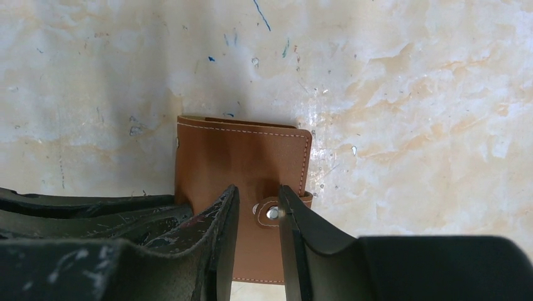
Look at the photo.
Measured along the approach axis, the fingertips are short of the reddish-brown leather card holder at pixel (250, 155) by 1 in.
